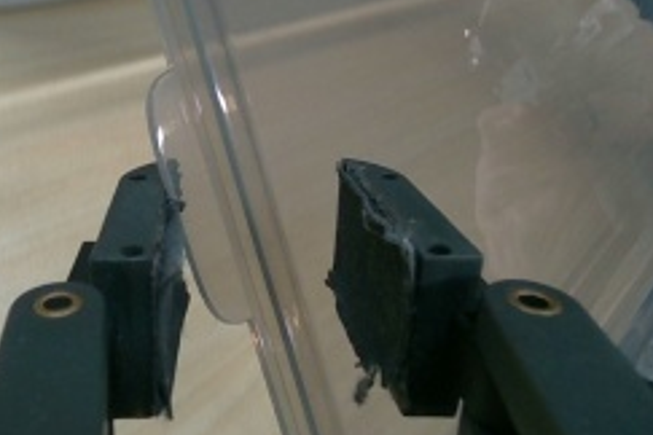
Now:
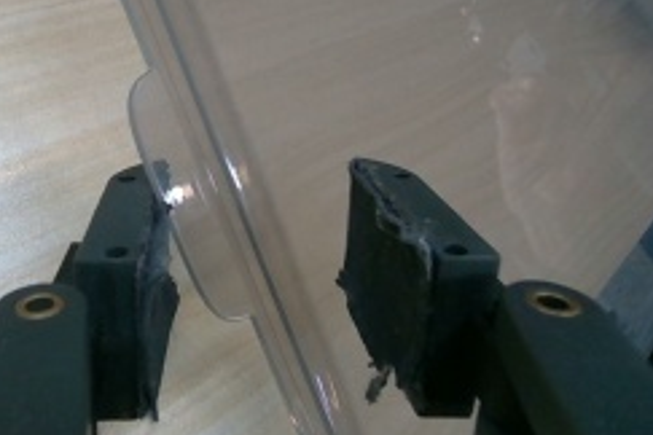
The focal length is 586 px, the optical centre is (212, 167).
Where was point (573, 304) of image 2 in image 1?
on the gripper
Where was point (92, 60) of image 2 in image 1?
hidden
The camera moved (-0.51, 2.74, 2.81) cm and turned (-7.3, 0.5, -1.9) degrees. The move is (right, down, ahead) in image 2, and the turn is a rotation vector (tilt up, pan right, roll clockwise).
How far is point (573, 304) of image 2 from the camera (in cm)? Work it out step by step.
Same point in image 1: it moves with the camera, so can't triangulate
Depth by eye ~ 6.8 cm
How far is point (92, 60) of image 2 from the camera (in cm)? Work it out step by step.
Same point in image 1: hidden, so can't triangulate
Depth by eye ~ 13.7 cm
